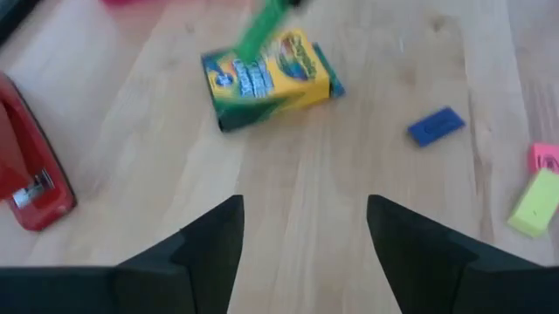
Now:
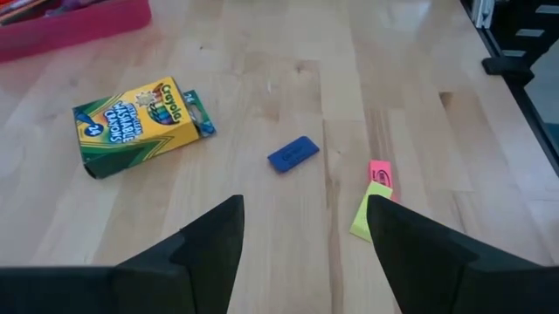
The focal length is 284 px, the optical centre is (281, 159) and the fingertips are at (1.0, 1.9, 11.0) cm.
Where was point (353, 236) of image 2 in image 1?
[509, 228]
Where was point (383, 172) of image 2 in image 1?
[552, 158]
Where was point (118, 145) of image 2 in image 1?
[249, 97]
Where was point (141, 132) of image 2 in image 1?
[272, 85]
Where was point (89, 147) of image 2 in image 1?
[220, 97]
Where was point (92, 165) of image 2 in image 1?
[223, 117]
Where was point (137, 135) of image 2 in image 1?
[268, 88]
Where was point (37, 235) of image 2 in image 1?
[172, 182]
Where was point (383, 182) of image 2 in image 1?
[552, 170]
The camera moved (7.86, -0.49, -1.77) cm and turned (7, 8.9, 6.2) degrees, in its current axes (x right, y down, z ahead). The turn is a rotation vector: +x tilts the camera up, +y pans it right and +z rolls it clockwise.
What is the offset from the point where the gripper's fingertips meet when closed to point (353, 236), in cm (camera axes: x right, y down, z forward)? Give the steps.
Same point in image 1: (509, 228)
Lens distortion: small
Corrected for the turn = (509, 228) rotated by (-7, -8.9, -6.2) degrees = (457, 235)
Disparity in x = 457 - 353 = 104 px
Pixels from centre = 457 - 281 = 176 px
Depth = (focal length · move right - pixels from centre · move ahead) / disparity = (284 · 7.86 - 176 · (-1.77)) / 104 = (2232.24 - (-311.52)) / 104 = 2543.76 / 104 = 24.5 cm
Right of the camera = (x - centre x) · depth / focal length = (353 - 281) · 24.5 / 284 = 6.2 cm
Down from the camera = (y - centre y) · depth / focal length = (236 - 159) · 24.5 / 284 = 6.6 cm
Offset = (right, down, depth) - fingertips = (6.2, 6.6, 24.5) - (1.0, 1.9, 11.0) = (5.2, 4.7, 13.5) cm
Would closing now pinch that exact spot? no
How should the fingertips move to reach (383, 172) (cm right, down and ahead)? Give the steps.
Same point in image 1: (552, 158)
Lens distortion: small
Corrected for the turn = (552, 158) rotated by (-7, -8.9, -6.2) degrees = (479, 167)
Disparity in x = 479 - 383 = 96 px
Pixels from centre = 479 - 281 = 198 px
Depth = (focal length · move right - pixels from centre · move ahead) / disparity = (284 · 7.86 - 198 · (-1.77)) / 96 = (2232.24 - (-350.46)) / 96 = 2582.7 / 96 = 26.9 cm
Right of the camera = (x - centre x) · depth / focal length = (383 - 281) · 26.9 / 284 = 9.7 cm
Down from the camera = (y - centre y) · depth / focal length = (172 - 159) · 26.9 / 284 = 1.2 cm
Offset = (right, down, depth) - fingertips = (9.7, 1.2, 26.9) - (1.0, 1.9, 11.0) = (8.7, -0.7, 15.9) cm
Would closing now pinch that exact spot? no
